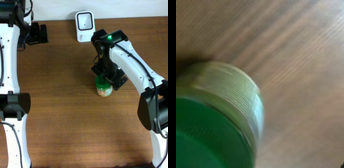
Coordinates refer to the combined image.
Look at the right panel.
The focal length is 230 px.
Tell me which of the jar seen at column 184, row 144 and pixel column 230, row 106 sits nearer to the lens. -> The jar seen at column 184, row 144
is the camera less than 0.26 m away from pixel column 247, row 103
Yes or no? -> Yes
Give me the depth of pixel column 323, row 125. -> Around 0.213 m
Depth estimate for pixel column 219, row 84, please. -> Around 0.134 m
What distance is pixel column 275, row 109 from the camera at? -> Around 0.193 m
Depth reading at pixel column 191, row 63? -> Around 0.157 m
